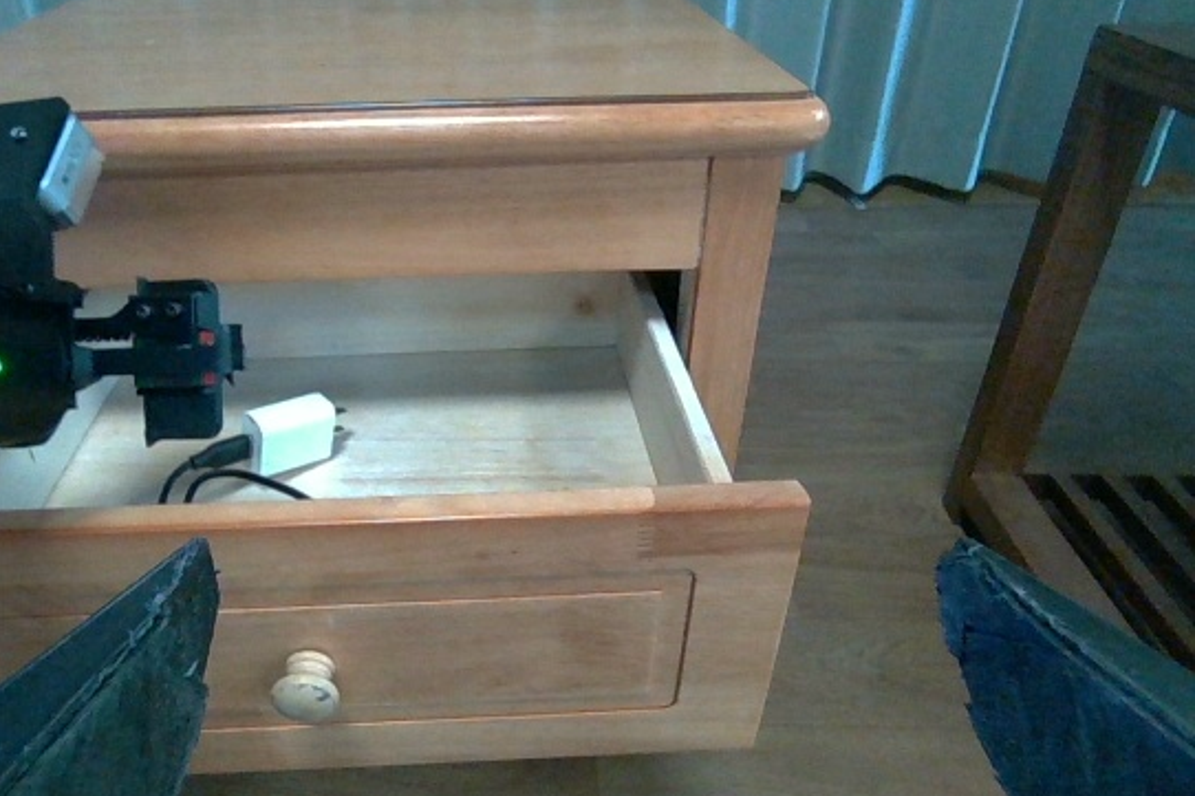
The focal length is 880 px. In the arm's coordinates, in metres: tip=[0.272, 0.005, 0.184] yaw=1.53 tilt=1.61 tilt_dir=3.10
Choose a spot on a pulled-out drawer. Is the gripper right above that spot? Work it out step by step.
Pulled-out drawer: pixel (677, 402)
Going straight down, the gripper lands: below the picture
Error right in the picture ~ 0.075 m
Error up in the picture ~ 0.287 m
Picture right, in the arm's axes = (cos(yaw), sin(yaw)) = (cos(1.53), sin(1.53)) = (0.041, 0.999)
Picture up, in the arm's axes = (-sin(yaw), cos(yaw)) = (-0.999, 0.041)
Move = error right * picture right + error up * picture up = 0.075 * (0.041, 0.999) + 0.287 * (-0.999, 0.041) = (-0.284, 0.087) m
Goal = tip + move = (0.272, 0.005) + (-0.284, 0.087) = (-0.012, 0.092) m
Length of the move = sqrt((-0.284)**2 + 0.087**2) = 0.297 m
Lined up (within 0.02 m)? 0.297 >= 0.02, so no
